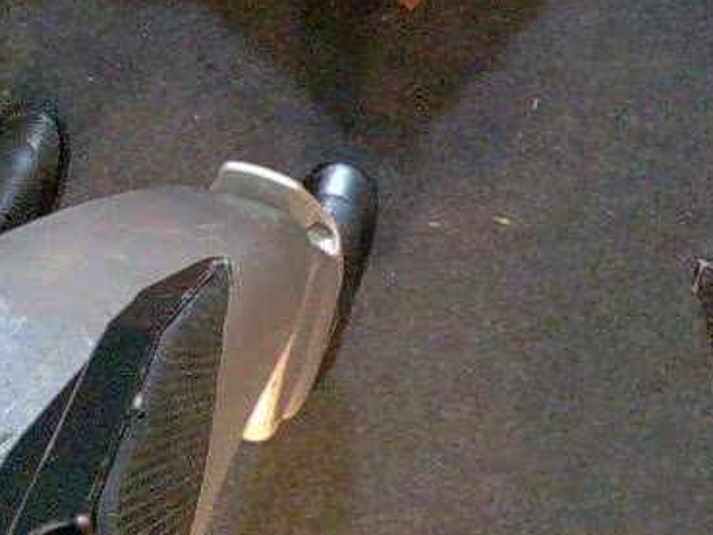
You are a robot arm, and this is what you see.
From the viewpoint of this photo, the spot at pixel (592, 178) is 24.0 inches away.
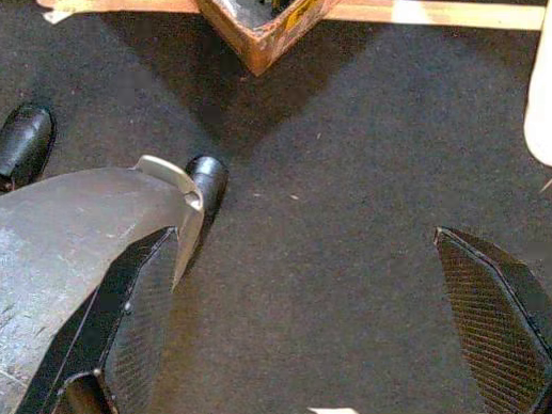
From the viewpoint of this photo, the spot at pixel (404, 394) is 27.2 inches away.
